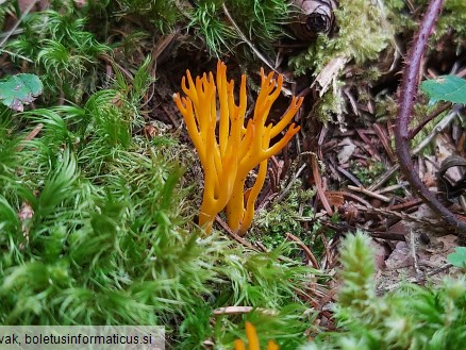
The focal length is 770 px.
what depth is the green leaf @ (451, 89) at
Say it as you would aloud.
twenty-five centimetres
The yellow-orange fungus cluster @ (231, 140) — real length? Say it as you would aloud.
five centimetres
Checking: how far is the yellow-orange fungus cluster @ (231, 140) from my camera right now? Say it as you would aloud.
twenty-three centimetres
